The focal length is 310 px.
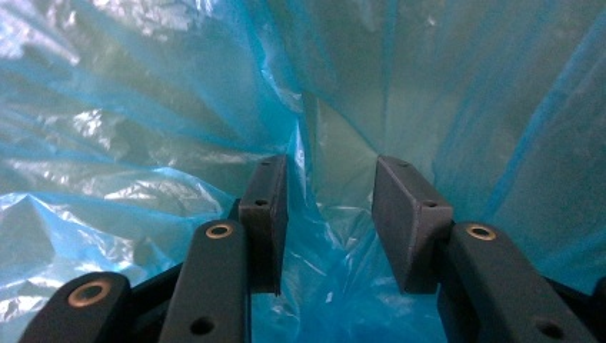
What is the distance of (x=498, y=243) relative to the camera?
2.56 inches

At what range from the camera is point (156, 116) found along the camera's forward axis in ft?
0.583

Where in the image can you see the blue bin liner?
(315,236)

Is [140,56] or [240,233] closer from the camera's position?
[240,233]

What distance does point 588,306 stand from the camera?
2.34 inches

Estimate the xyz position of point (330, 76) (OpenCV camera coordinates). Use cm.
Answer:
(1.5, -5.3, 17.2)

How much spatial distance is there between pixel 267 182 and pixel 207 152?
0.096 m

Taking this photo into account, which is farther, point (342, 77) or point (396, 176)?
point (342, 77)

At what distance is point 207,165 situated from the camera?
0.568 feet

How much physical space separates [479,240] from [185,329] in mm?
59

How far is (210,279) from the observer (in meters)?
0.055

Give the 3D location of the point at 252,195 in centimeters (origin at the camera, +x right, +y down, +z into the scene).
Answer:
(-1.3, 0.6, 8.2)

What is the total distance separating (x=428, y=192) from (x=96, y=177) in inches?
7.15

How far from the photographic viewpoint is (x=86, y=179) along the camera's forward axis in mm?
180

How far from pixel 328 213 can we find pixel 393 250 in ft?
0.256

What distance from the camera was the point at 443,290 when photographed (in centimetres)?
7.1

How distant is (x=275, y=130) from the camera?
0.170 metres

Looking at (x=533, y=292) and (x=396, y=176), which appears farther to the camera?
(x=396, y=176)
